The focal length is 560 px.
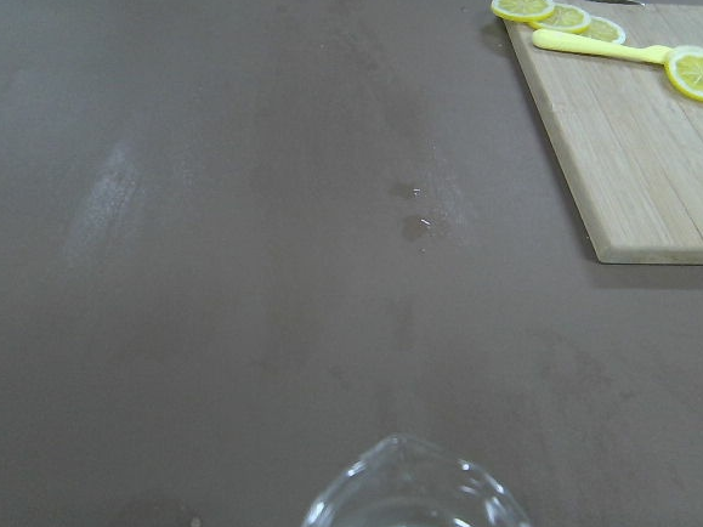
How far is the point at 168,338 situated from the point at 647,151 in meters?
0.353

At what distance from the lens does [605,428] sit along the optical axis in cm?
28.4

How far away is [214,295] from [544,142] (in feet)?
0.908

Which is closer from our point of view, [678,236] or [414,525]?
[414,525]

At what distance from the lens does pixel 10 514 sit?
0.244 metres

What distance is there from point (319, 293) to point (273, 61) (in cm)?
24.9

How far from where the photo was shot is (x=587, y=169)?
38.8 centimetres

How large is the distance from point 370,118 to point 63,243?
0.773ft

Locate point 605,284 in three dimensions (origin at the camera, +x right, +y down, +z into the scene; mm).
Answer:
(157, 13, 345)

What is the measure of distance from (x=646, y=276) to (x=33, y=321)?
0.362 metres

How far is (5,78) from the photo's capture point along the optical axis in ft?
1.453

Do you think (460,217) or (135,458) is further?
(460,217)

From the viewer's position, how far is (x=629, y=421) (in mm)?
287

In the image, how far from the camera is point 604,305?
0.335m

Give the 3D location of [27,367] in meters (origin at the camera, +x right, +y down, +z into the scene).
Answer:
(-0.165, 0.053, 0.288)

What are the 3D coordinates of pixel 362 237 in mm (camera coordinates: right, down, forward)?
(7, -17, 359)

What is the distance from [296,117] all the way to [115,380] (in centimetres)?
24.0

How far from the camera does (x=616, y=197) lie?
0.372 meters

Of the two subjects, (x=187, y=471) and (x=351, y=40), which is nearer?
(x=187, y=471)

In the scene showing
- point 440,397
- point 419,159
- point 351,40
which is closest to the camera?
point 440,397

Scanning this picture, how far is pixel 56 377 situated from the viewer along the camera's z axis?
0.285m

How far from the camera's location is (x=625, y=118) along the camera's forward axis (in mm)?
430

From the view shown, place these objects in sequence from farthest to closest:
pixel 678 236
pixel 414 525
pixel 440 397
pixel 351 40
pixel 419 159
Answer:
pixel 351 40 > pixel 419 159 > pixel 678 236 > pixel 440 397 > pixel 414 525
